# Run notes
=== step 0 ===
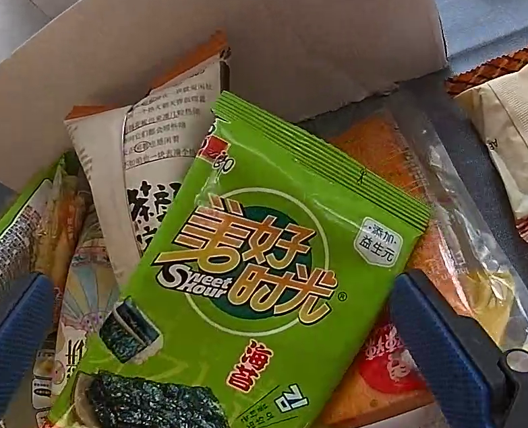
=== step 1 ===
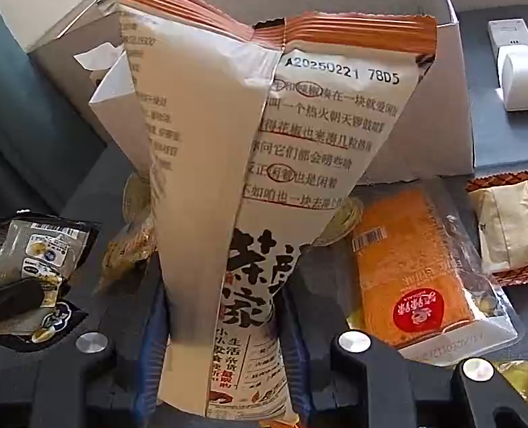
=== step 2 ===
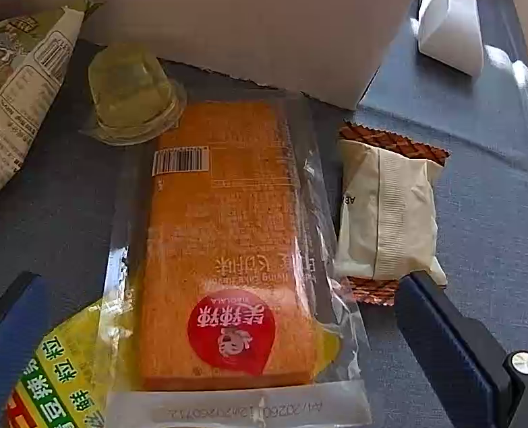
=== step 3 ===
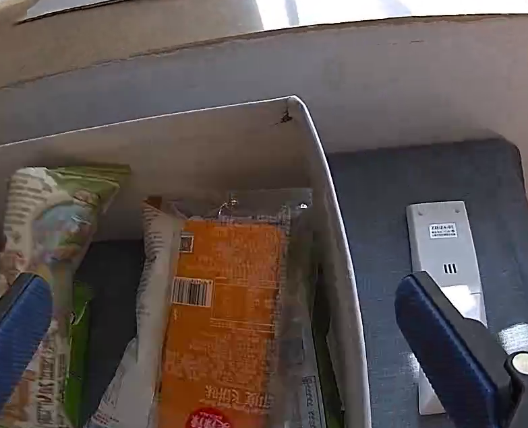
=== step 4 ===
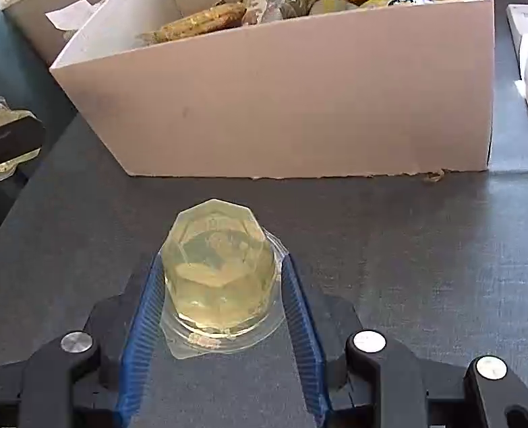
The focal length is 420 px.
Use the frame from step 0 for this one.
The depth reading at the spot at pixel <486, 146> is 16cm.
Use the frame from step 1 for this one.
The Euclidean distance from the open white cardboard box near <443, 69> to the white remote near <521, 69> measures 12cm.
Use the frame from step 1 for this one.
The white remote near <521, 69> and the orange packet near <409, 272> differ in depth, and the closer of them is the orange packet.
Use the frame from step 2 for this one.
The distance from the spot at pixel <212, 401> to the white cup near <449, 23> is 24cm.
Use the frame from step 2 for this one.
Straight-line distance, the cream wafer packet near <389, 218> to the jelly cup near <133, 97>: 12cm.
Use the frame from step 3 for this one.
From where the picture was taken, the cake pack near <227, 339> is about 20cm away.
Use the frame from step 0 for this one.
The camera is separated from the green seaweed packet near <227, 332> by 11cm.
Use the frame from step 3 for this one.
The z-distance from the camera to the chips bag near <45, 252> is 21cm.
